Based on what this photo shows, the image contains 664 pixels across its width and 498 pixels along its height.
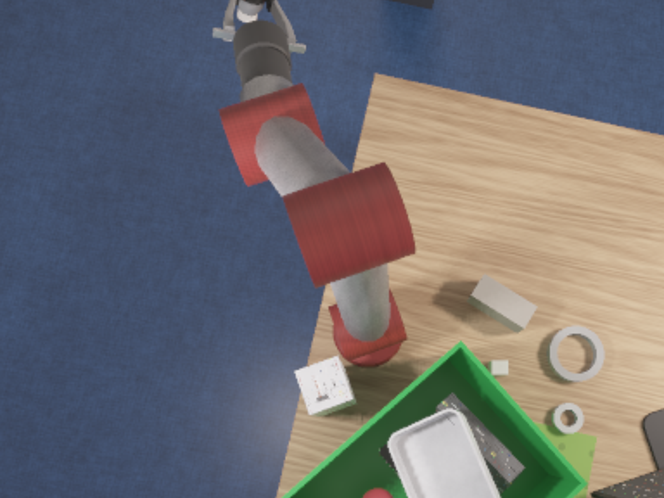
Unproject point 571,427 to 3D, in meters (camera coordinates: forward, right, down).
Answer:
(1.282, 0.443, 0.332)

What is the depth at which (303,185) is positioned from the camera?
2.547 feet

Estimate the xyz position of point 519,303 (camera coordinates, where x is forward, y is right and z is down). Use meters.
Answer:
(1.293, 0.343, 0.099)

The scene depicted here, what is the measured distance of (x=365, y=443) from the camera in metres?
1.317

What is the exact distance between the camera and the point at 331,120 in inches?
90.70

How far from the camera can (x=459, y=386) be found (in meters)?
1.330

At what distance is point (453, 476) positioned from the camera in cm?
113.7

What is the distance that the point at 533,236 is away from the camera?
1.395 meters

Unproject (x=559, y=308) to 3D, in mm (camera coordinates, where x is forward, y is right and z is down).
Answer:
(1357, 440, 115)

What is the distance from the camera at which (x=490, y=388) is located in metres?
1.169

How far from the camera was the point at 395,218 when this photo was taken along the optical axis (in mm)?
706

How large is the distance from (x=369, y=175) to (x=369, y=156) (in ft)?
2.431

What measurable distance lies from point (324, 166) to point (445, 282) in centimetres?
65.8

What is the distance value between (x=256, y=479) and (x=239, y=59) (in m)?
1.383

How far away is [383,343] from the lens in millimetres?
1207
